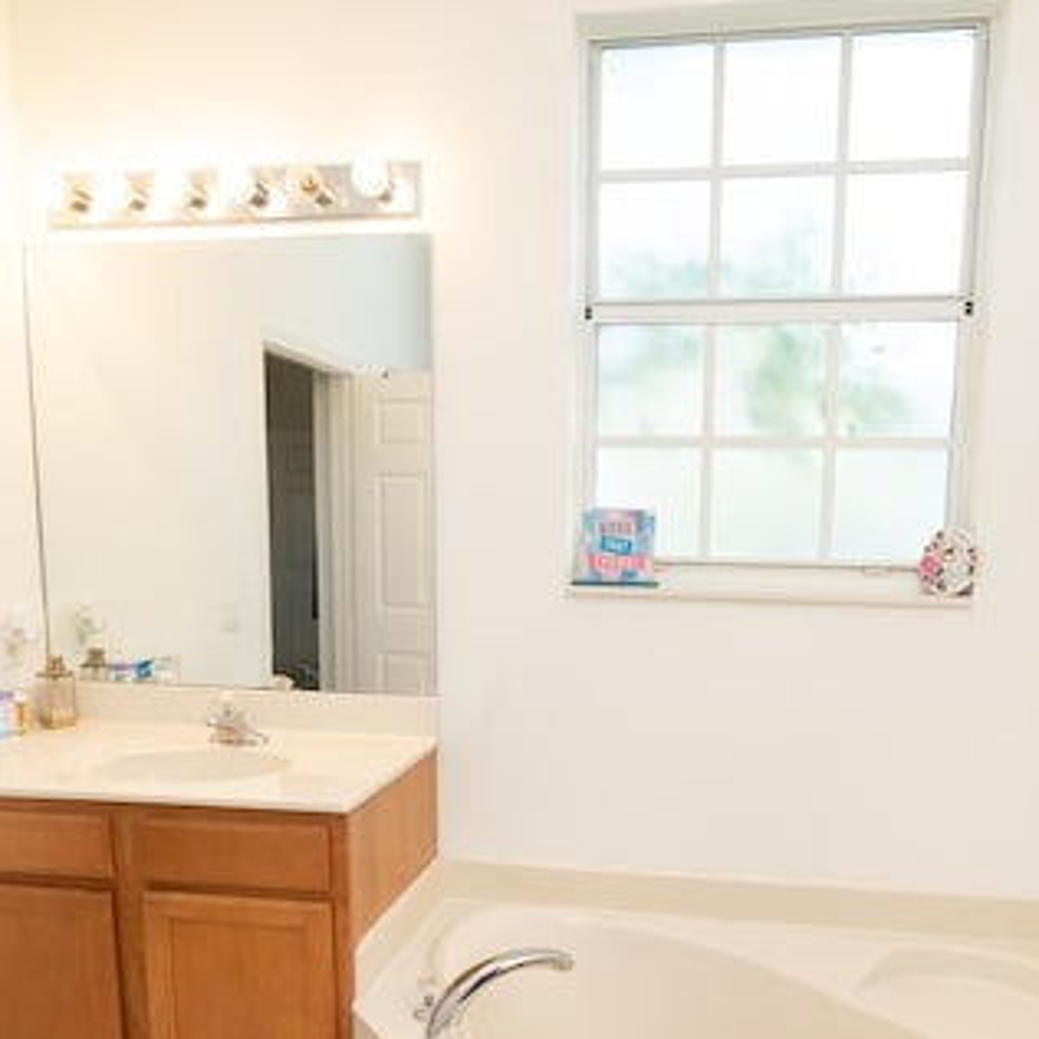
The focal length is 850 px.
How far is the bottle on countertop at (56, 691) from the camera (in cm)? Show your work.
Edges: (52, 654), (57, 728)
Physical span: about 18.6 cm
Apparent span = sqrt((57 - 52)^2 + (728 - 654)^2) = 74 px
Distance from the camera = focal length * physical span / apparent span = 850 * 18.6 / 74 = 213.6 cm
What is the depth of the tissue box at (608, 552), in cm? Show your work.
Edges: (577, 547), (654, 547)
Physical span: about 18.2 cm
Apparent span = 654 - 577 = 77 px
Distance from the camera = focal length * physical span / apparent span = 850 * 18.2 / 77 = 200.9 cm
